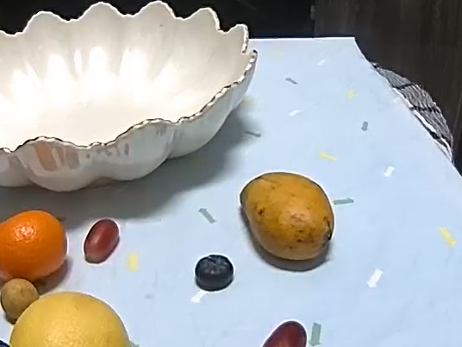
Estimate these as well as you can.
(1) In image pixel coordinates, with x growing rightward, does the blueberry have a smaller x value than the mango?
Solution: yes
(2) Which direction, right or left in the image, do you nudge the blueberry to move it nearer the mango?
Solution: right
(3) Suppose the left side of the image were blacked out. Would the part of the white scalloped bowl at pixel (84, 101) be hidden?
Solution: yes
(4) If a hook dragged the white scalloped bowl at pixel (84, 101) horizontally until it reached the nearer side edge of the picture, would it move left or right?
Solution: left
